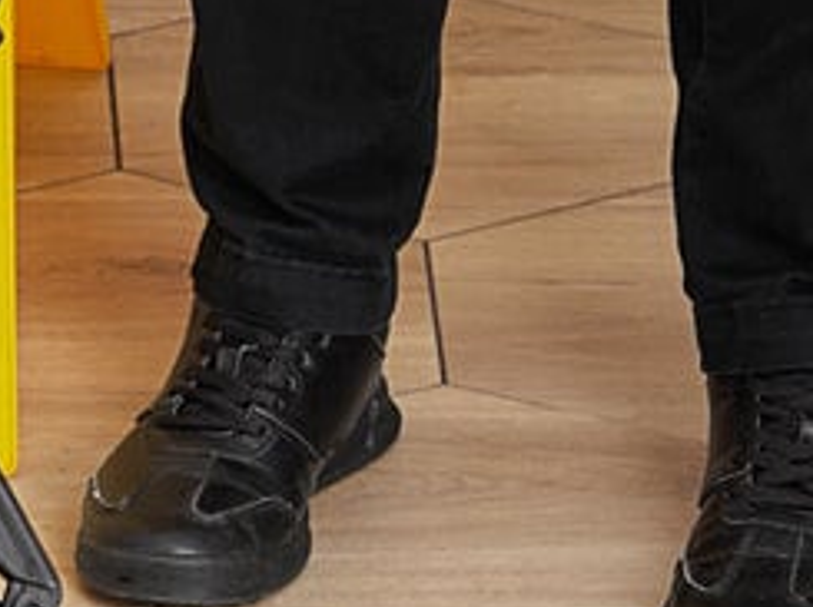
* **estimated depth of the black leather shoe near [233, 462]:** 7.9 ft
* **the black leather shoe near [233, 462] width (real):** 0.3 ft
